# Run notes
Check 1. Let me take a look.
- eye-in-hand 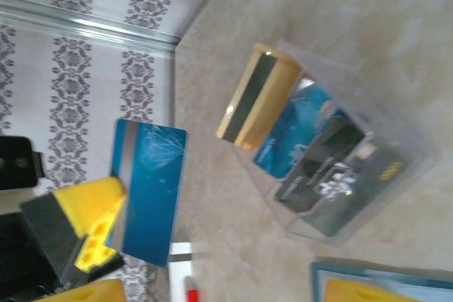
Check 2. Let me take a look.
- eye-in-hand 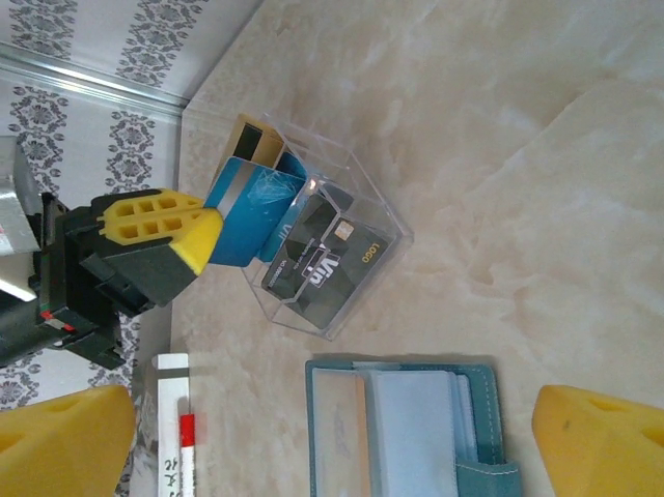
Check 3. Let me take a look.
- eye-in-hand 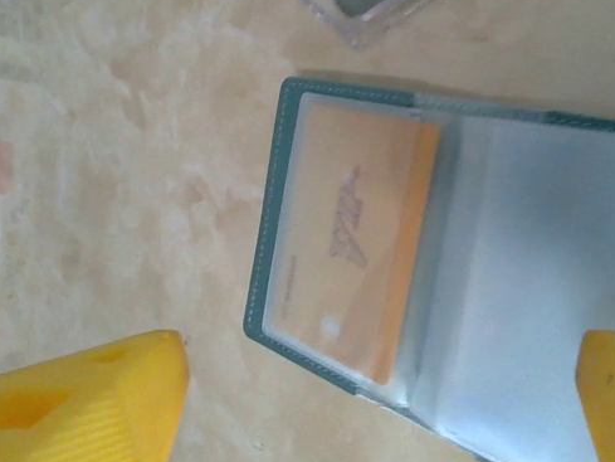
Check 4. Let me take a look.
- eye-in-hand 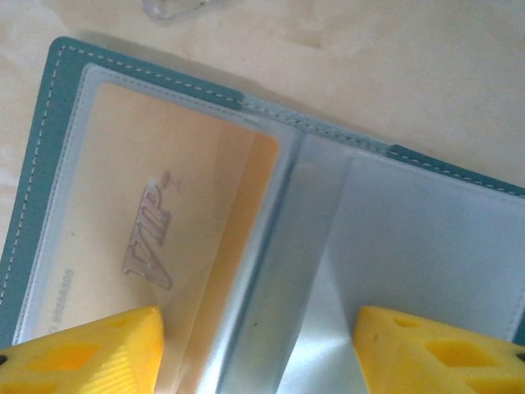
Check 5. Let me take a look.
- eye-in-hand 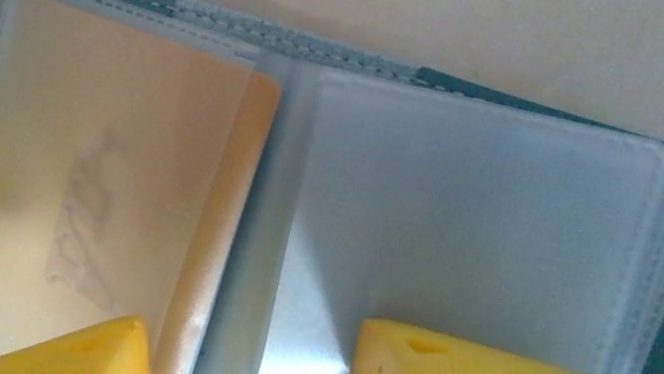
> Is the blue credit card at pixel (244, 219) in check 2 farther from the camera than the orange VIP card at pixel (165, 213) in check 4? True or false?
true
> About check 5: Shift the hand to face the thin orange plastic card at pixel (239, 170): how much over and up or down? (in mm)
left by 4 mm, up by 29 mm
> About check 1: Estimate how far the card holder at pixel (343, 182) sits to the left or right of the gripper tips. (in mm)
right by 84 mm
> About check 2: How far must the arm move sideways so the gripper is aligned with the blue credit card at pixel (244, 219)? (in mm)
left by 56 mm
